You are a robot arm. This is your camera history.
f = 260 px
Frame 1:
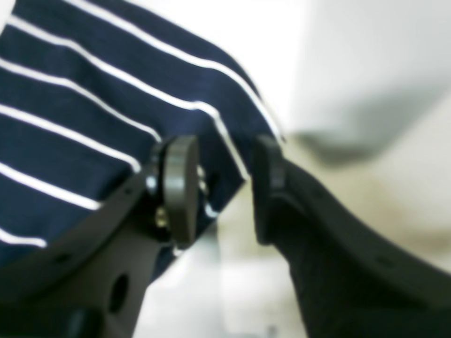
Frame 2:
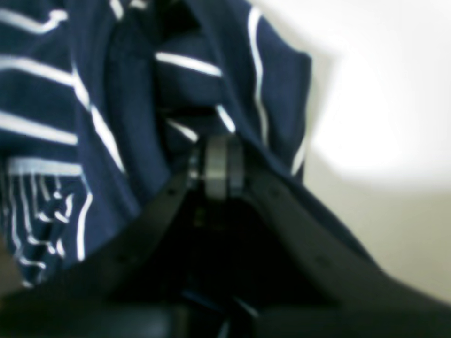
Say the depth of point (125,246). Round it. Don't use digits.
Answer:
six centimetres
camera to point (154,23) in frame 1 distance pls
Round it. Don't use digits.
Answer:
sixteen centimetres
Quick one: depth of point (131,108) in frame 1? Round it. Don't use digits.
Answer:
fifteen centimetres
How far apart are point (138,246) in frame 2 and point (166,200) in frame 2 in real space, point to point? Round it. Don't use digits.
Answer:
two centimetres
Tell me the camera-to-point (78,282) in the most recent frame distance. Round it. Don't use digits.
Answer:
five centimetres
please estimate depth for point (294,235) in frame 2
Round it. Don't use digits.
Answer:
seven centimetres
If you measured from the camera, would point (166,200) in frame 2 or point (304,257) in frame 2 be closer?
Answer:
point (304,257) in frame 2
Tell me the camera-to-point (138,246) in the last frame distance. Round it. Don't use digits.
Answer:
six centimetres
